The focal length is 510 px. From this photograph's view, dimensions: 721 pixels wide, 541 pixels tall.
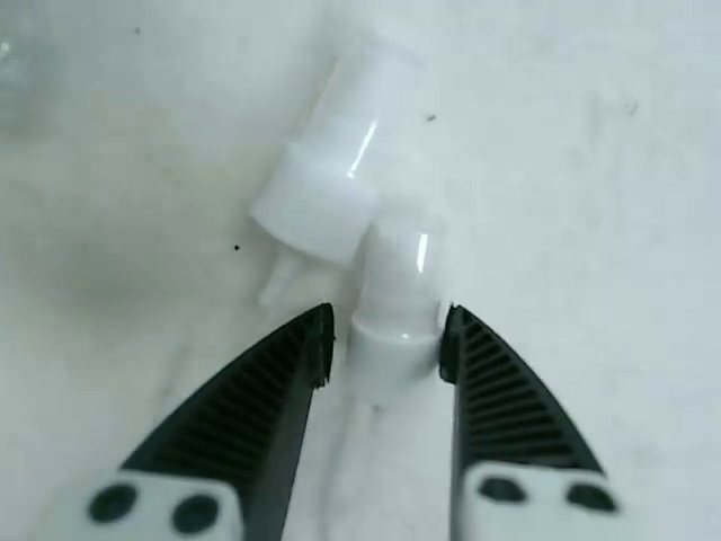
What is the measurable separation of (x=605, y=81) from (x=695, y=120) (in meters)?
0.024

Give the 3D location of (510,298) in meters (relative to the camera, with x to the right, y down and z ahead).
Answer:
(0.037, 0.007, 0.133)

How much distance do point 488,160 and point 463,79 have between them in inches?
0.76

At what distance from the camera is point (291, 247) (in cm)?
12.6

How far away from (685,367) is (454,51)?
10.6 cm

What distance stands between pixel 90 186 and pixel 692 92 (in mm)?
141

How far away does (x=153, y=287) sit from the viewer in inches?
5.10

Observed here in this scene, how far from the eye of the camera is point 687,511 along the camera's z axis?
0.523ft

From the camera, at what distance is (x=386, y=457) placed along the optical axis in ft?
0.491

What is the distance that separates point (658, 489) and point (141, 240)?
0.543 feet

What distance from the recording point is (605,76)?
0.114 m

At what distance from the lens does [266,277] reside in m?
0.129

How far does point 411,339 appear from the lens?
12.5cm

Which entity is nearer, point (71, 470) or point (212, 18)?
point (212, 18)

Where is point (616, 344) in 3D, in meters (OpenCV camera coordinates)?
(0.067, 0.020, 0.138)

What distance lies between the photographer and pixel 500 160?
12.0 cm

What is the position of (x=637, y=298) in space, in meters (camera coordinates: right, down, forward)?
(0.070, 0.007, 0.134)

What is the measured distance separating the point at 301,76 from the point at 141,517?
0.090 m

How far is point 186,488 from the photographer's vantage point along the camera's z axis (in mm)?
73
